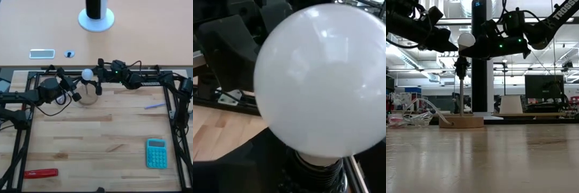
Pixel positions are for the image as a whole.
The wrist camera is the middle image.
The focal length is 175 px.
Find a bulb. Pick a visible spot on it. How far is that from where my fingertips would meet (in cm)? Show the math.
Where the fingertips would meet: at (324, 125), depth ≈ 10.9 cm
Bulb: at (333, 80), depth ≈ 6.0 cm
Forward = object depth - fingertip depth = 6.0 - 10.9 = -4.9 cm
Right of the fingertips ≈ -0.2 cm
Down from the fingertips ≈ -2.4 cm
Distance = √(forward² + right² + down²) = √((-4.9)² + (-0.2)² + (-2.4)²) = 5.5 cm
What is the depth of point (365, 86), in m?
0.060
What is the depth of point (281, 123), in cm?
6.7
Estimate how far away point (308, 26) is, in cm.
6.4
